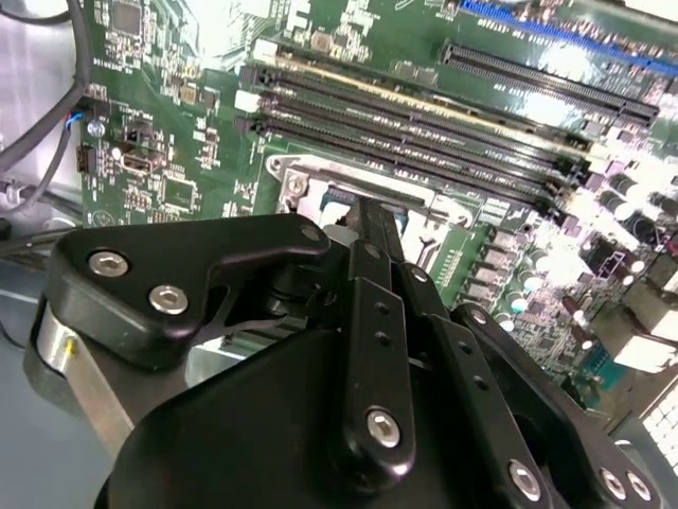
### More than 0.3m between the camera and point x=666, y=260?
No

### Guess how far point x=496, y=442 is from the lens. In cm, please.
Its depth is about 7.1cm.

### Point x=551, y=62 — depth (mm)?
Somewhere near 170mm.

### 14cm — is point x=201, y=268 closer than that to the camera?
Yes

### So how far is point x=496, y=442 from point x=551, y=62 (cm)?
Just about 16.0cm.

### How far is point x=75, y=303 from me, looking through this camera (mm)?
The camera is 69mm from point x=75, y=303.

